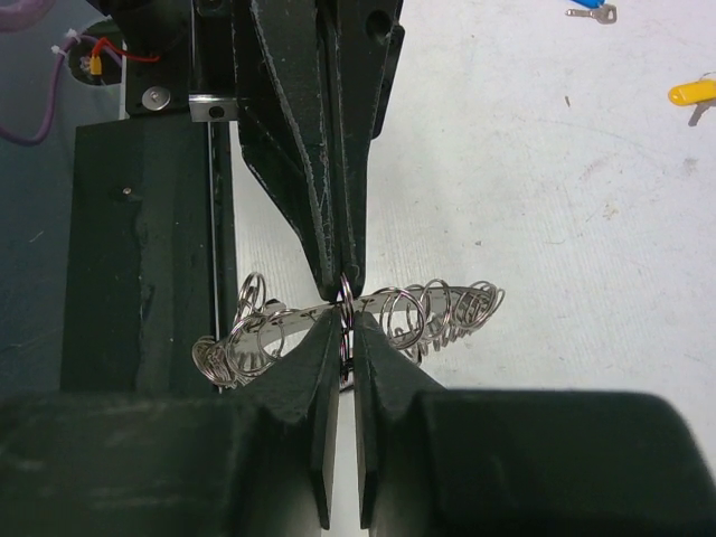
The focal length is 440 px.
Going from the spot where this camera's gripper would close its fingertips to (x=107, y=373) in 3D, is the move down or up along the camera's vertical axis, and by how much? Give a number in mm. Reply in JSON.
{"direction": "down", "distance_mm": 73}

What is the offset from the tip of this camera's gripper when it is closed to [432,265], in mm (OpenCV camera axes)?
(72, -20, 246)

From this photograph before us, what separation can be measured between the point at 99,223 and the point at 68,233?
30 mm

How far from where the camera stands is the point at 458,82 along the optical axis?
45.6cm

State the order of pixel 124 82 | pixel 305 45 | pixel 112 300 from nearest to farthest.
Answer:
pixel 305 45 → pixel 112 300 → pixel 124 82

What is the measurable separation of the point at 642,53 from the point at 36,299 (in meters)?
0.650

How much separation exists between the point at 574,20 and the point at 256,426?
1.889 feet

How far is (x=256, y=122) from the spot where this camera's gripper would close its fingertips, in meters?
0.080

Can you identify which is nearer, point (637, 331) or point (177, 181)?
point (637, 331)

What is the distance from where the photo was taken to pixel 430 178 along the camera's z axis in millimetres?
423

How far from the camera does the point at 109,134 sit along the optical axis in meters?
0.452

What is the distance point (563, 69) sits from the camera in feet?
1.497

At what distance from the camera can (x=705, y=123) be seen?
429 mm

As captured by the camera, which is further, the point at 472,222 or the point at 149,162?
the point at 149,162

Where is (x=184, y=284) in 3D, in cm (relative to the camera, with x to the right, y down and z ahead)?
(-15.6, 1.6, 40.0)

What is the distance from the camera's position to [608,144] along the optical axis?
42.7 cm

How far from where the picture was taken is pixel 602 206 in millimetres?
407

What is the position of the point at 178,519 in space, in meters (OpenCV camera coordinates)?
(-0.011, 0.016, 0.028)

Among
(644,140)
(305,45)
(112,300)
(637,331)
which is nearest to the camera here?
(305,45)

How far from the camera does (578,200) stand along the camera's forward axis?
41.0 cm

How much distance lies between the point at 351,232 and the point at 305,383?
5.9 centimetres

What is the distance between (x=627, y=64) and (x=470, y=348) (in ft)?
1.137

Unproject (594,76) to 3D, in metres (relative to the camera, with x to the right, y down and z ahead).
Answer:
(0.248, -0.197, 0.452)

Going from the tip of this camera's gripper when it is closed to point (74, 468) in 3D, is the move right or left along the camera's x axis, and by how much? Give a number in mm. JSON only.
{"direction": "left", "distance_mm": 17}

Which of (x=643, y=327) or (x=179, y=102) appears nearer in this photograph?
(x=643, y=327)

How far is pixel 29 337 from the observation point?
0.390 metres

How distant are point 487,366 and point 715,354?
190 mm
